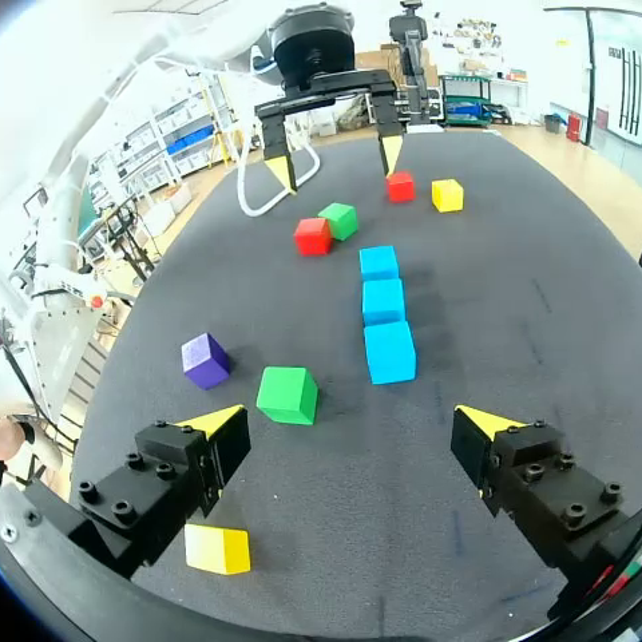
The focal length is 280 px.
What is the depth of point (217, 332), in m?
0.249
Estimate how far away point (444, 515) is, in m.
0.127
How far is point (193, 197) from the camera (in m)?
2.756
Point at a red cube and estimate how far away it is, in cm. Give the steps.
Pixel: (312, 234)
Opposite edges: (293, 236), (331, 236)
Size in pixels = 331 - 293 = 38 px
Real size ~ 3.9 cm
Distance from the camera = focal length * real size / size in pixels = 280 * 3.9 / 38 = 28.7 cm
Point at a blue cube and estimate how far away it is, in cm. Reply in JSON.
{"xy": [392, 357], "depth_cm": 17.2}
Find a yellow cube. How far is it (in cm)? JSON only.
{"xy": [448, 194], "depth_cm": 30.1}
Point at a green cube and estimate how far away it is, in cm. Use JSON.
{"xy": [341, 214], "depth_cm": 29.5}
